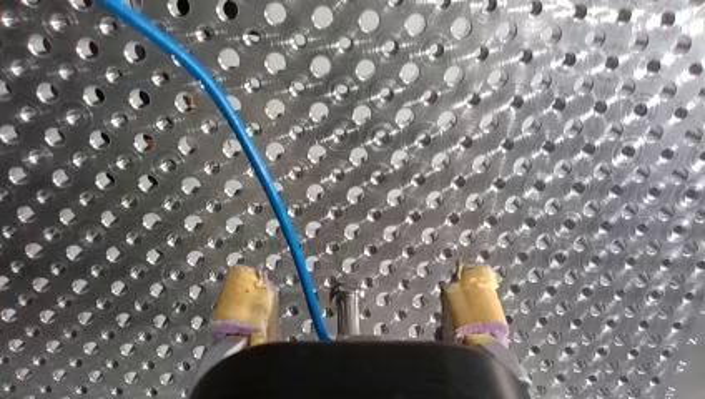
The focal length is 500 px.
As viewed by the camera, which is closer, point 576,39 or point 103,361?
point 576,39

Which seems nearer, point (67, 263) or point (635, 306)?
point (67, 263)

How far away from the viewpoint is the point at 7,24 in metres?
0.211

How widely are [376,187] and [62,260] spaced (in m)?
0.164

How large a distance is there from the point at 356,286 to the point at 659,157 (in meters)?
0.164

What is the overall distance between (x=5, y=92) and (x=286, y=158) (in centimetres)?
12.6

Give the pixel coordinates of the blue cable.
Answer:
(250,150)

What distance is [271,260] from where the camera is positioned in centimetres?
26.1

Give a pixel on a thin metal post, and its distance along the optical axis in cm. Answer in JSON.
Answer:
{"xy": [346, 305], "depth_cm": 25.9}

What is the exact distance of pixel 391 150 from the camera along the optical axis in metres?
0.239

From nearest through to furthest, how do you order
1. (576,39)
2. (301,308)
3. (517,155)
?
(576,39)
(517,155)
(301,308)

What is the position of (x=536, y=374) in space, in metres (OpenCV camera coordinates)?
(0.108, 0.096, 0.299)

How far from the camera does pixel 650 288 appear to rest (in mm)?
277

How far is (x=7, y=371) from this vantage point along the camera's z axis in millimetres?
283

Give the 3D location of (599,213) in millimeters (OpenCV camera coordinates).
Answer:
(125, 0, 257)

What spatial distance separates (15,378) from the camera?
0.285m

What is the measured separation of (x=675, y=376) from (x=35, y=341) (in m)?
0.372

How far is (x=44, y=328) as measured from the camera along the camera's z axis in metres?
0.272

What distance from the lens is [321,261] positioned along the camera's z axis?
26.2cm
